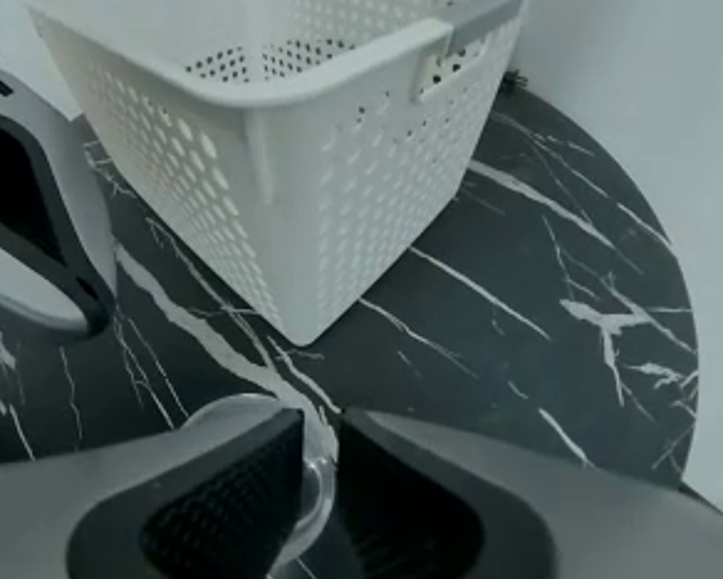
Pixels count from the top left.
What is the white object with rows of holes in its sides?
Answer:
A plastic basket
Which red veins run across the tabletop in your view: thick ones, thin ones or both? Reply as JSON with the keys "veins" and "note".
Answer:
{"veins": "both", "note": "The veins are white or pale grey, not red."}
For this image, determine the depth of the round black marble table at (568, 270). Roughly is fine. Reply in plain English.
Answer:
328 millimetres, roughly.
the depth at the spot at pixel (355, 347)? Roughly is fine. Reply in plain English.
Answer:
It's about 283 millimetres away.
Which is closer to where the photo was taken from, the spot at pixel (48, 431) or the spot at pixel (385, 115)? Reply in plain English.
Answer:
The spot at pixel (385, 115) is closest.
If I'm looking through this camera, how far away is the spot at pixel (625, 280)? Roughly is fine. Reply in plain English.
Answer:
325 millimetres or so.
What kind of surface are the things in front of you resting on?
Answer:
A dark, marble-patterned tabletop with a rounded edge
